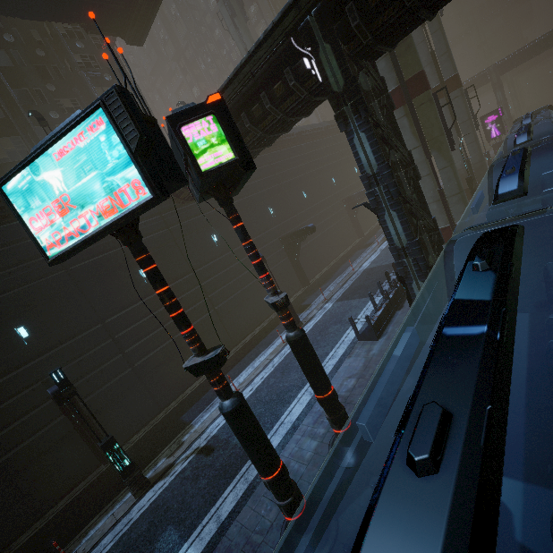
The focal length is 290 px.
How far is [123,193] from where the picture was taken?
4329 mm

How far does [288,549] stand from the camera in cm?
642

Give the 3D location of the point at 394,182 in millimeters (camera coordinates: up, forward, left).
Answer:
(3341, 10182, -4171)

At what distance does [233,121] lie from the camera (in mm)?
5522

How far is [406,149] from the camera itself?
11903mm

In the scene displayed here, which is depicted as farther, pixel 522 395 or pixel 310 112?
pixel 310 112

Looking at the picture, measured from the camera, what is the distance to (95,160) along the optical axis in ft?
14.0

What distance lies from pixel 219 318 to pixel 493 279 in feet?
59.0

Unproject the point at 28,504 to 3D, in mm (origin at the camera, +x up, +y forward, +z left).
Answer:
(-9642, 12024, 10507)

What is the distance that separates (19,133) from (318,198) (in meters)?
26.3

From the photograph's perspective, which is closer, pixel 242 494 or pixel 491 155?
pixel 242 494

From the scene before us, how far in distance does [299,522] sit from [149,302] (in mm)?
13588

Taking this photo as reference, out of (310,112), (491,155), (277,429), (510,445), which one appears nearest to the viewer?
(510,445)

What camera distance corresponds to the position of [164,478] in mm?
10793

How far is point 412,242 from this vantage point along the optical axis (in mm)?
10732

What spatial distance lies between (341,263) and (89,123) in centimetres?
2467

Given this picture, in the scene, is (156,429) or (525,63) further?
(525,63)

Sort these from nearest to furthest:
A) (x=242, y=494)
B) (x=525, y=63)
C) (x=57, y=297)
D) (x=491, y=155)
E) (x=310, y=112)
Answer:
1. (x=242, y=494)
2. (x=310, y=112)
3. (x=57, y=297)
4. (x=491, y=155)
5. (x=525, y=63)

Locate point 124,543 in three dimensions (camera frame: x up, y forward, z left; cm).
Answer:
(-833, 884, 473)

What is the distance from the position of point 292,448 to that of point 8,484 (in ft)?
40.2

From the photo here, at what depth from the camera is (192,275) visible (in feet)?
61.5

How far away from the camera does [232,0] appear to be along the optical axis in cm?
3101

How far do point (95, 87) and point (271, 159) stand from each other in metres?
17.6
